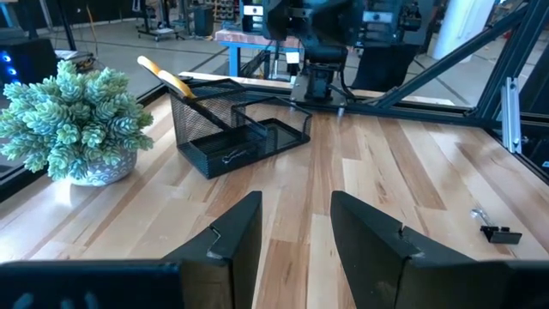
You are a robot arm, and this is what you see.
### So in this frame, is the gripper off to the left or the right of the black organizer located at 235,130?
right

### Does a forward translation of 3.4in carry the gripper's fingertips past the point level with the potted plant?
no

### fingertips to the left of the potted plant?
no

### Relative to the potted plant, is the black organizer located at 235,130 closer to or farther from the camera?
farther

